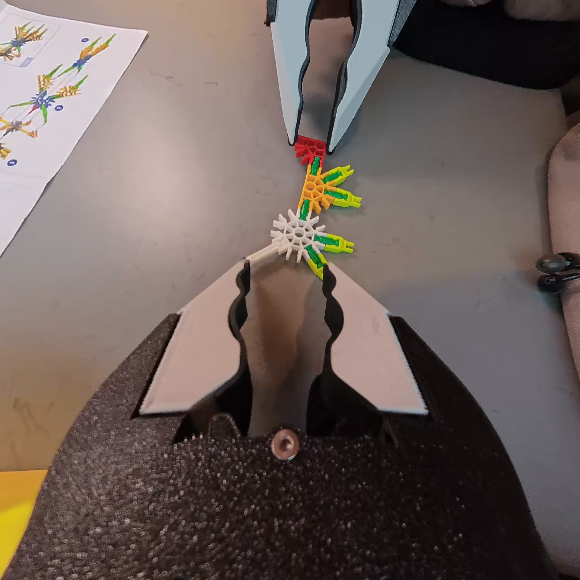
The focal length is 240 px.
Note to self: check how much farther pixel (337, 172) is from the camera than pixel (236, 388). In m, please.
0.113 m.
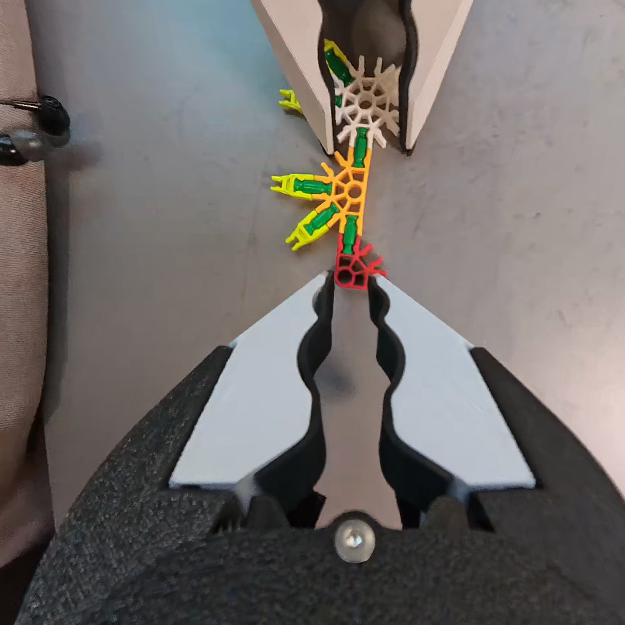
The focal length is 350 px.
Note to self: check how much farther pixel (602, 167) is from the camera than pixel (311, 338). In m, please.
0.039 m.
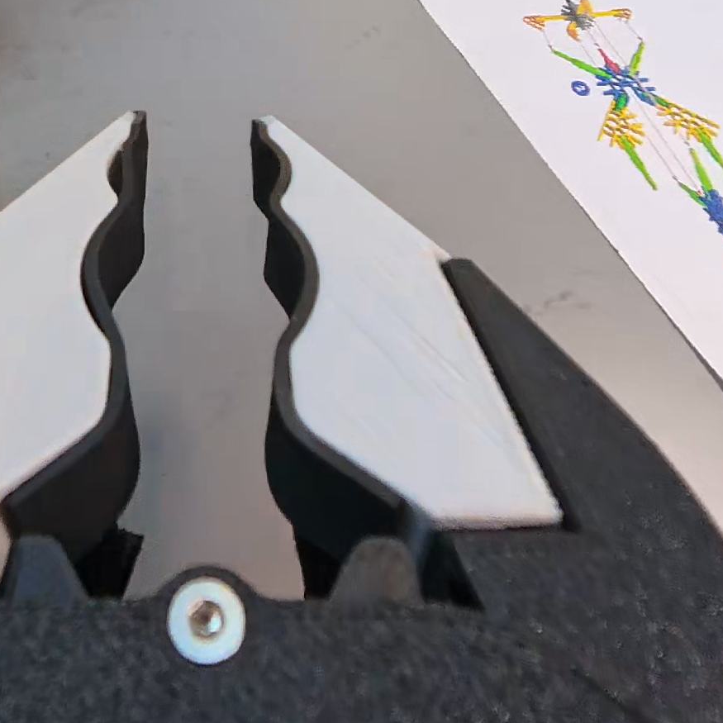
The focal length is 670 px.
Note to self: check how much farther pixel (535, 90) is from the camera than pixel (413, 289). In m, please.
0.146 m.
